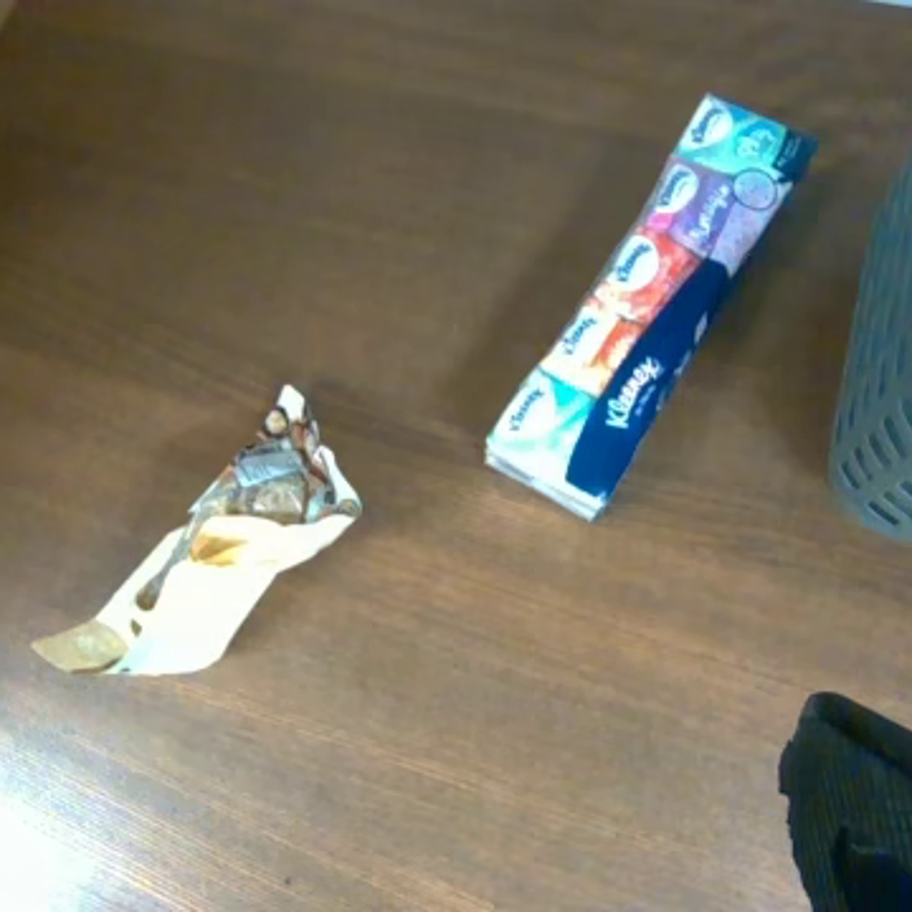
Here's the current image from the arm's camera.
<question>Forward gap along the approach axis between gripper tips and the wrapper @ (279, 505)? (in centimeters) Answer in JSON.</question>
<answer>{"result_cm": 32.2}</answer>
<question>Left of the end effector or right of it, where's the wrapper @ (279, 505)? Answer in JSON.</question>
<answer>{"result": "left"}</answer>
